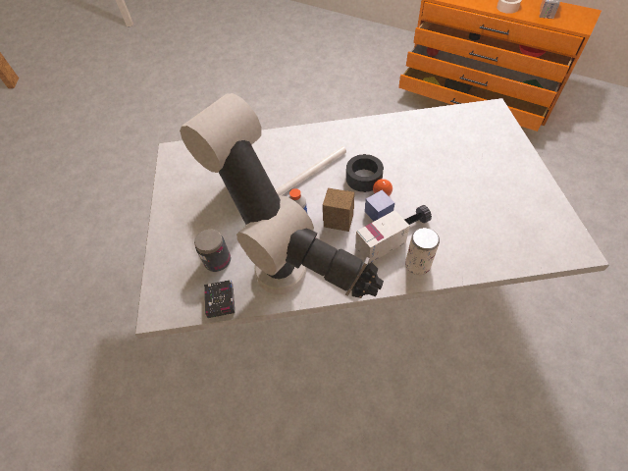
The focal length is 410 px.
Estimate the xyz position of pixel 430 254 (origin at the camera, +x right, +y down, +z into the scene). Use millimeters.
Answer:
(276, 45, 979)

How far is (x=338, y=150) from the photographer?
1.301 m

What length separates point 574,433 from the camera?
1.498 m

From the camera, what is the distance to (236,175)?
73.6 centimetres

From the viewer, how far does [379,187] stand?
1172 mm

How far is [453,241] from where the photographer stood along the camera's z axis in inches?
43.80

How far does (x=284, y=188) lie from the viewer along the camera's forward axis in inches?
48.18

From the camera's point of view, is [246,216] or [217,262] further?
[217,262]

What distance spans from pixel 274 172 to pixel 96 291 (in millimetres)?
1203

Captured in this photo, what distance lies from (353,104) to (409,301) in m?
1.400

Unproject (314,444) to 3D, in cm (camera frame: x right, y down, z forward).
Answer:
(0.2, 77.4, 152.2)

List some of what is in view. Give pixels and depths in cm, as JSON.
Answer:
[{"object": "box", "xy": [338, 209], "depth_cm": 108.1}, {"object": "bolt", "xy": [420, 215], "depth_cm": 113.1}, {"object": "can", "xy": [422, 250], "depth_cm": 96.6}]

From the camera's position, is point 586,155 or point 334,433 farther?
point 586,155

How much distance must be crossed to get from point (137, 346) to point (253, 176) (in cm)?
135.8

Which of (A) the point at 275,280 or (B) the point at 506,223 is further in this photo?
(B) the point at 506,223

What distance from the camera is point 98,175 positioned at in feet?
7.849

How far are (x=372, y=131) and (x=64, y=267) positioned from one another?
64.98 inches

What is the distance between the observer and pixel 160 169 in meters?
1.332
